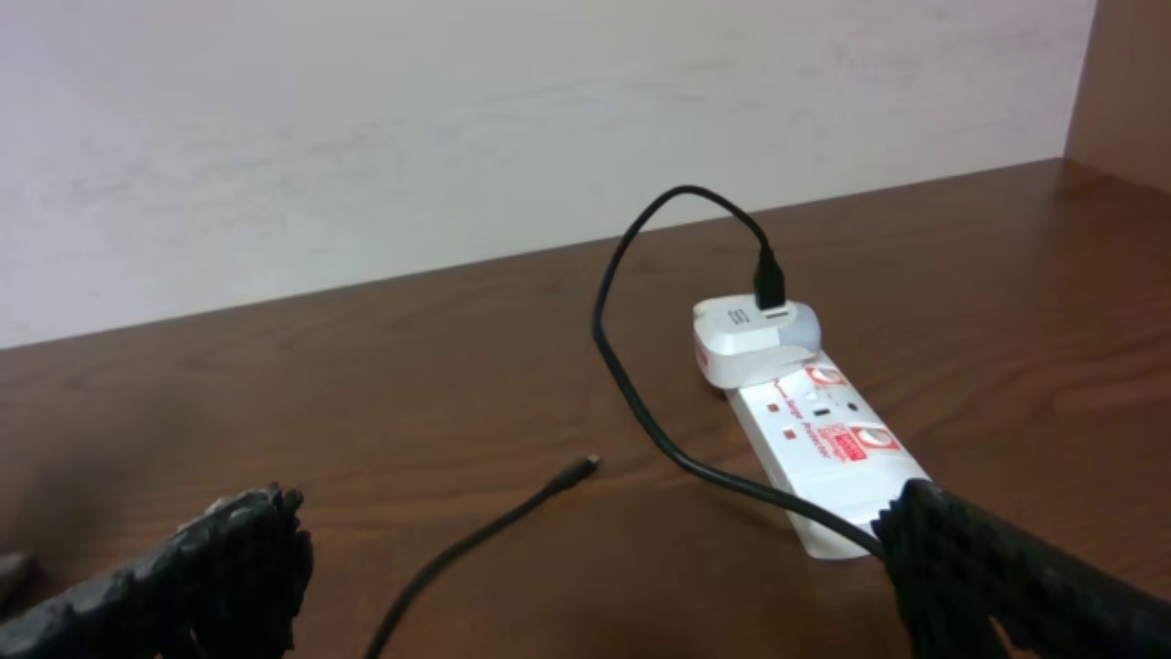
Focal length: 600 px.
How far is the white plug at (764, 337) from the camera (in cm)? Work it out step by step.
True span: about 6.9 cm
Edge pixels: (698, 347), (819, 330)
Span in pixels = sqrt((819 - 698)^2 + (347 - 330)^2) = 122 px
Depth = focal length * true span / span in pixels = 600 * 6.9 / 122 = 33.9 cm
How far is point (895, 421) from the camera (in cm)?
33.4
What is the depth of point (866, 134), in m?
0.59
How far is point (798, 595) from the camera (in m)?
0.26
